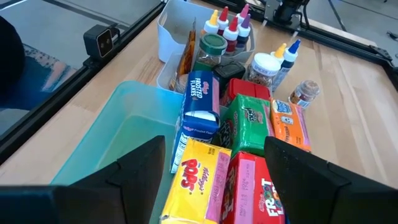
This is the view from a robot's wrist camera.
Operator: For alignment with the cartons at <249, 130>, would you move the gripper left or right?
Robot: The lateral correction needed for the cartons at <249, 130> is to the right.
